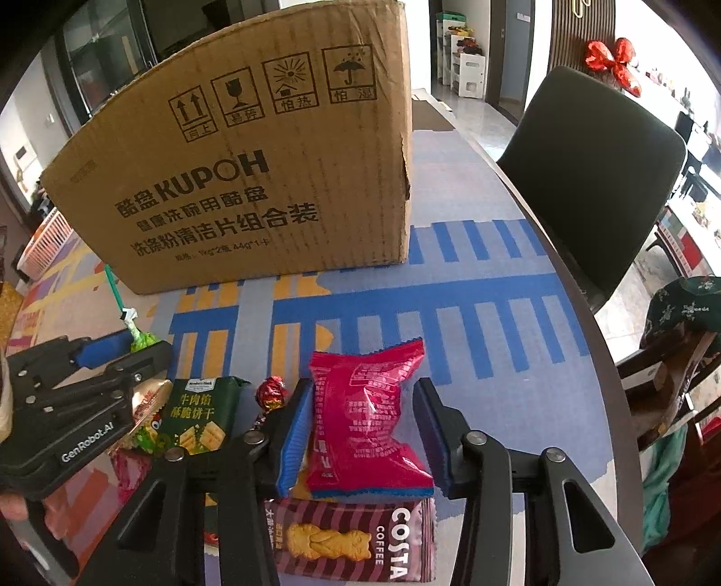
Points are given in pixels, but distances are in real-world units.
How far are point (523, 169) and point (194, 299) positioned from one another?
680 mm

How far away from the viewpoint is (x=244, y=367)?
0.486 feet

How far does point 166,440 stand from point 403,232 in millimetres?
168

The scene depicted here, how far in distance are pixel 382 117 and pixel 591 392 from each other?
177mm

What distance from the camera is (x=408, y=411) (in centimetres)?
12.9

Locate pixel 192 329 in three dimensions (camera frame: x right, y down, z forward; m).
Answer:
(-0.119, 0.013, 0.166)

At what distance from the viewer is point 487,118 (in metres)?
2.032

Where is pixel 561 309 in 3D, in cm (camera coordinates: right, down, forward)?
(12.7, -0.1, 14.6)

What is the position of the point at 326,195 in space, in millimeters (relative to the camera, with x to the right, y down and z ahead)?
(-18, -54, 122)

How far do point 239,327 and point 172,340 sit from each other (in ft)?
0.192

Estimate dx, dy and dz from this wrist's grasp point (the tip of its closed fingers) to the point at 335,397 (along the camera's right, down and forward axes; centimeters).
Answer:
(-1.3, -0.2, -2.2)

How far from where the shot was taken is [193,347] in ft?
0.519

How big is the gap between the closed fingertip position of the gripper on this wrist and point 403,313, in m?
0.049

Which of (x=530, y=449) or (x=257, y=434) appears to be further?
(x=530, y=449)

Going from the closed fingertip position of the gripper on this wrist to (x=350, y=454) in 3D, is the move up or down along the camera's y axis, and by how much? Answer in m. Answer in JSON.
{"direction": "down", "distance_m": 0.021}

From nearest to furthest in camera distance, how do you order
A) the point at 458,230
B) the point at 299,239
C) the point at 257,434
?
1. the point at 257,434
2. the point at 299,239
3. the point at 458,230

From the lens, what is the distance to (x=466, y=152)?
0.250 m

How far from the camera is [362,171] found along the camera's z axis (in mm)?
110

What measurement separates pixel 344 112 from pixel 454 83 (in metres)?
3.696

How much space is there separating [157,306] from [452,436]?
226 mm

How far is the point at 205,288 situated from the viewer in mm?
183

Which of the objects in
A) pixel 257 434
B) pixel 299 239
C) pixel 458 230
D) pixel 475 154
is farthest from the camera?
pixel 475 154

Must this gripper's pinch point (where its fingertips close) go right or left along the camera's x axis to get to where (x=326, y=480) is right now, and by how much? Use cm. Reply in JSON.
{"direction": "left", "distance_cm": 1.8}

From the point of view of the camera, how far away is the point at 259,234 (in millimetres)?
141

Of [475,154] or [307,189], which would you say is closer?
[307,189]

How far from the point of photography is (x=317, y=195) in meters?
0.121
